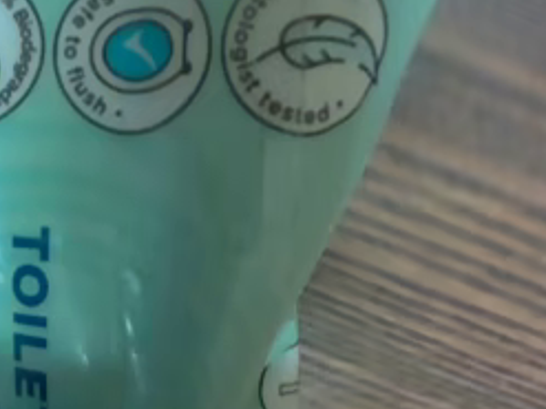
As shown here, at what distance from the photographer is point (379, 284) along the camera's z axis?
0.138 m

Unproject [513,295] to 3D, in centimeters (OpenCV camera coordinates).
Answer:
(4.1, 1.6, 14.0)

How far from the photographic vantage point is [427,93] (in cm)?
12.6

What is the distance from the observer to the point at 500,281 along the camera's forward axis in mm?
139

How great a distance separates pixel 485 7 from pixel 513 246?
0.042 m

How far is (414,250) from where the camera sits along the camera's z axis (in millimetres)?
136

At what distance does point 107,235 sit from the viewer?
7.0 centimetres

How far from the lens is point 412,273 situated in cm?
13.8

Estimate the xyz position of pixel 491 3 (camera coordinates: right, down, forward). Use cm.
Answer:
(3.3, -3.2, 12.2)

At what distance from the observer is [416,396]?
0.482 feet

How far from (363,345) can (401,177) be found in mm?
33

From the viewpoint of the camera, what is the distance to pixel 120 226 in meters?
0.070

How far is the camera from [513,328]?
14.3cm

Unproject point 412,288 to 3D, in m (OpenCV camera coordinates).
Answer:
(0.024, 0.015, 0.139)

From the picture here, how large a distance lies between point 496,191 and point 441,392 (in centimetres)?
4.1
